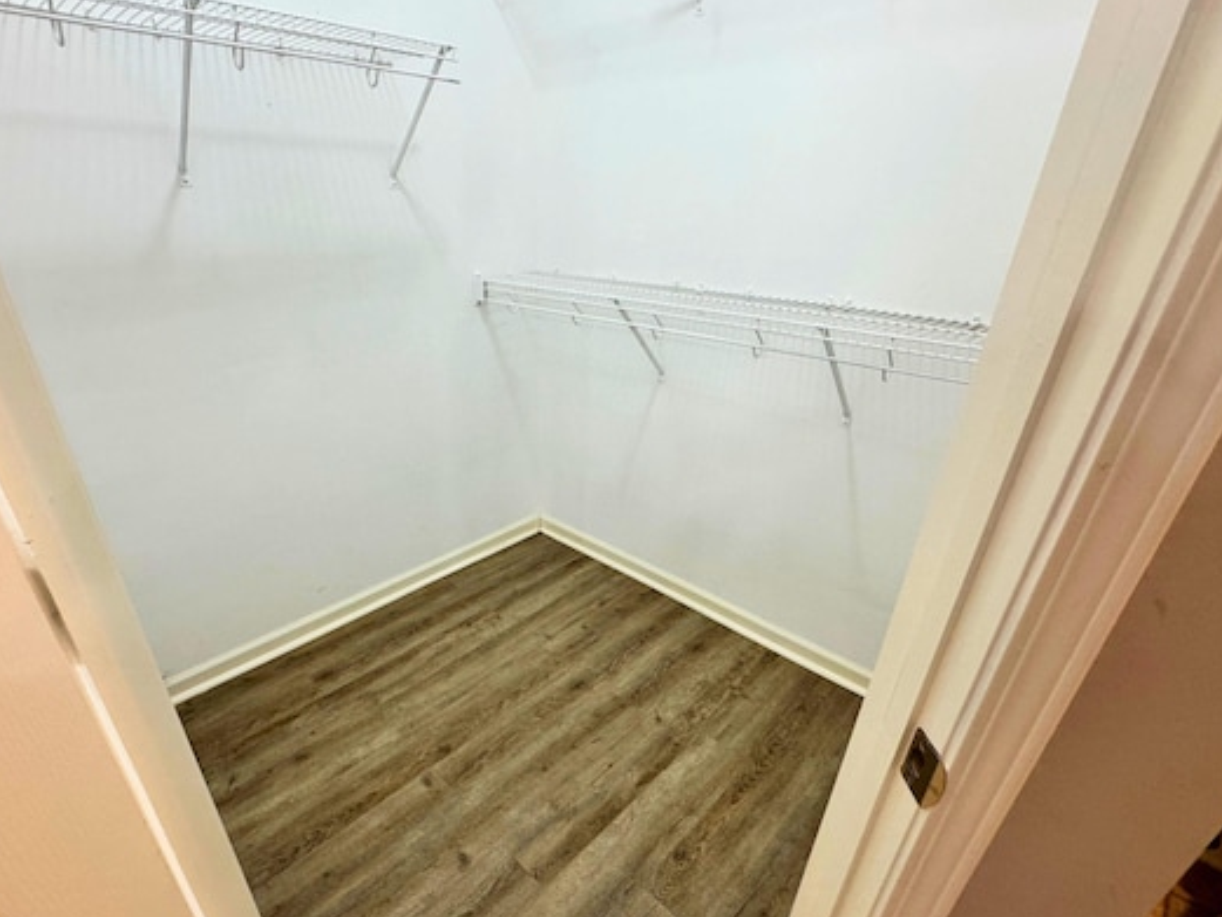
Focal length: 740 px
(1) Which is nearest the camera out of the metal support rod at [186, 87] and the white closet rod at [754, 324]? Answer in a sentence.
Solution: From the camera's viewpoint, the closer of the metal support rod at [186, 87] and the white closet rod at [754, 324] is the metal support rod.
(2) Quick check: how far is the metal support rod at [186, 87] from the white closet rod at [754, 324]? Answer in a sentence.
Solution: The 3D distance between the metal support rod at [186, 87] and the white closet rod at [754, 324] comes to 116.8 cm.
